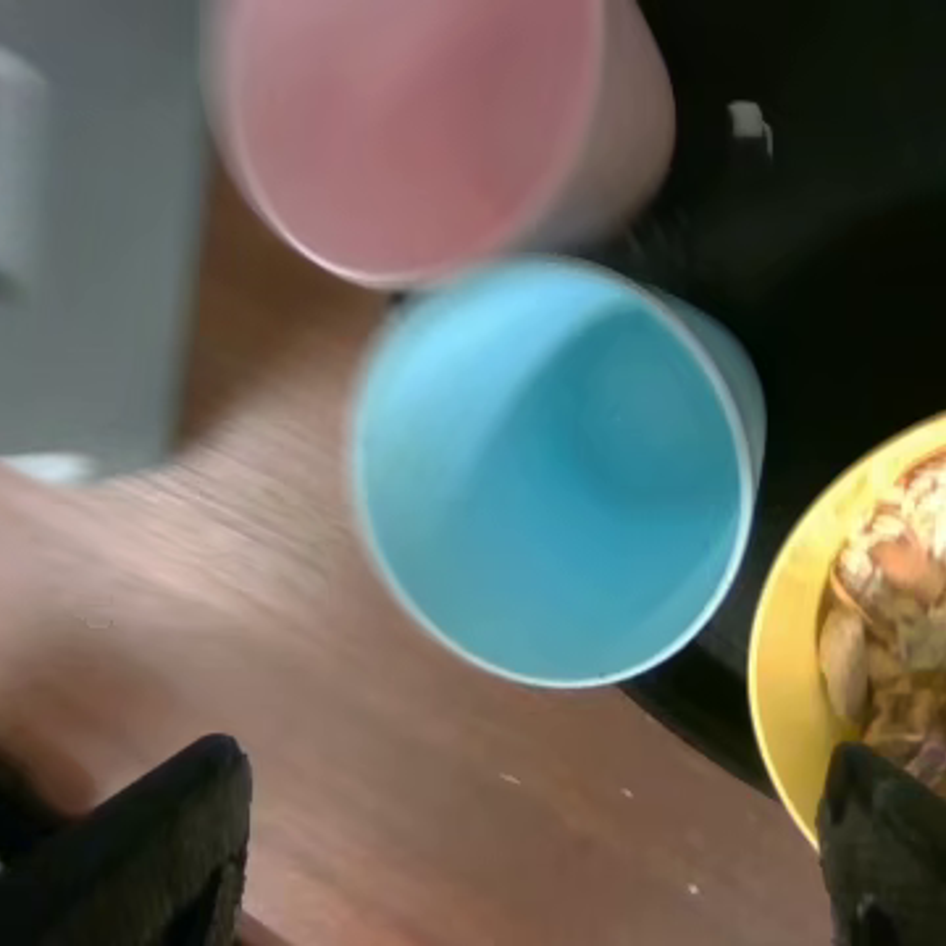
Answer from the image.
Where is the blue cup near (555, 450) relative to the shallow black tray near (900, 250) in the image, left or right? left
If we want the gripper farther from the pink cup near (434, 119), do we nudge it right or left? right
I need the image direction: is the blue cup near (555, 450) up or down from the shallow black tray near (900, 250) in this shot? down
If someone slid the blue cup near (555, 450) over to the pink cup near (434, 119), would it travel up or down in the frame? up
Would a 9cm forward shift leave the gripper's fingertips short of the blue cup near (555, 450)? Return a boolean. True
